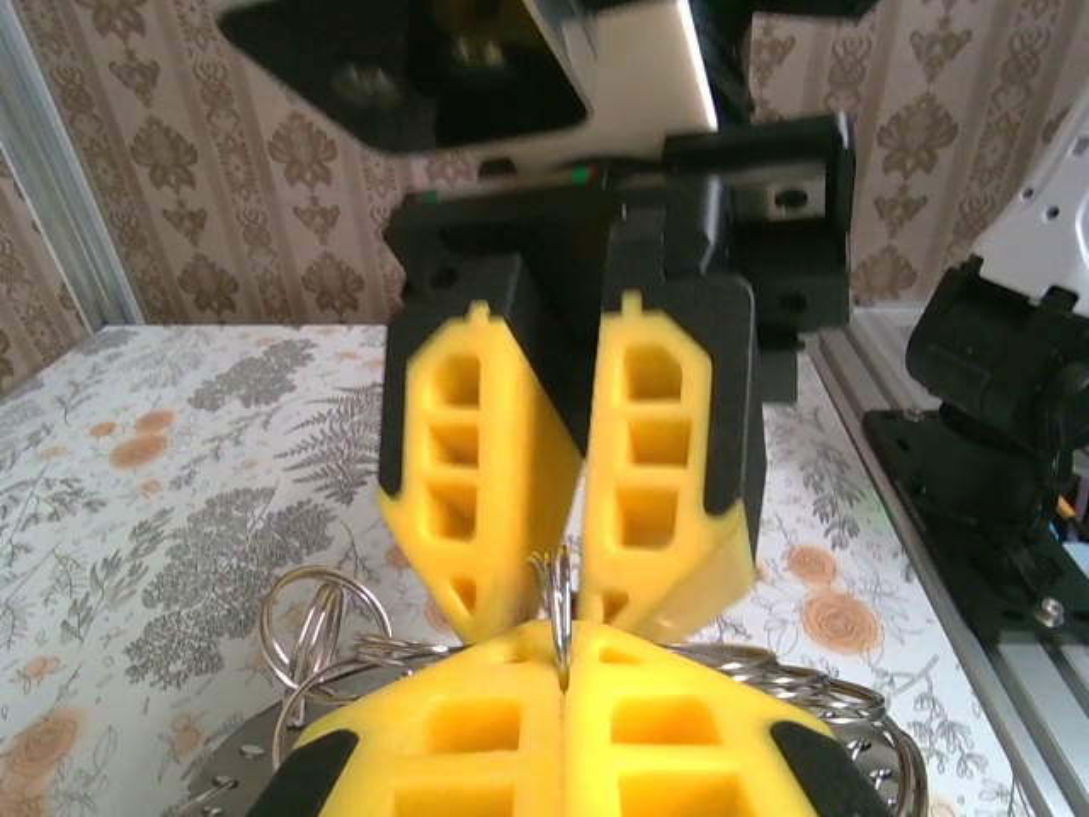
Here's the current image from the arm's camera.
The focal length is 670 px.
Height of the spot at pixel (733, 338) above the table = 0.241 meters
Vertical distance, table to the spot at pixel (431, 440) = 0.220 meters
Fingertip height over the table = 0.211 meters
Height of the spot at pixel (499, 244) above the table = 0.246 meters
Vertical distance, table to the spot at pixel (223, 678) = 0.000 meters
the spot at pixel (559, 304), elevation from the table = 0.230 meters
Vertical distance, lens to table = 0.291 meters
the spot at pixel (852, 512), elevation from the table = 0.000 meters
